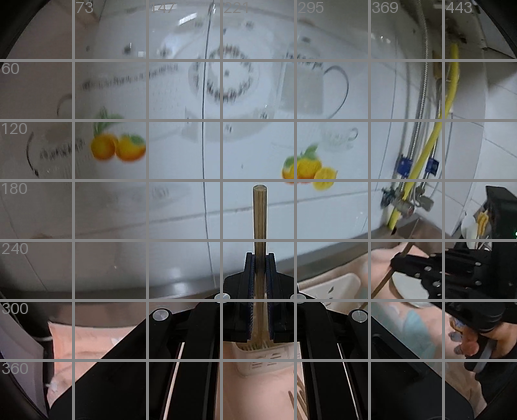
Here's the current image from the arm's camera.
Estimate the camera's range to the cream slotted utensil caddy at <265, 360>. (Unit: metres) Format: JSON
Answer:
{"value_m": 0.197}
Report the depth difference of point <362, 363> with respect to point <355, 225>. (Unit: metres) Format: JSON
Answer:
{"value_m": -0.341}
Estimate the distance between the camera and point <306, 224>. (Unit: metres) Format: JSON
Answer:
{"value_m": 0.318}
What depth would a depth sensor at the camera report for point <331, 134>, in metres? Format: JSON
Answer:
{"value_m": 0.253}
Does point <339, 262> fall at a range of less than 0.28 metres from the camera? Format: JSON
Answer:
{"value": false}
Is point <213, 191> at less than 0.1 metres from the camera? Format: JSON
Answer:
{"value": false}
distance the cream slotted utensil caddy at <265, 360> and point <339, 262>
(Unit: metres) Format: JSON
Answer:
{"value_m": 0.250}
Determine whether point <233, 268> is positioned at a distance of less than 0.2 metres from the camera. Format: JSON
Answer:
{"value": false}
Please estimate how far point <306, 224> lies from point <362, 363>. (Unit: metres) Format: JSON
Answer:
{"value_m": 0.281}
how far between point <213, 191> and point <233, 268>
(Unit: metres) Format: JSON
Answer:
{"value_m": 0.134}
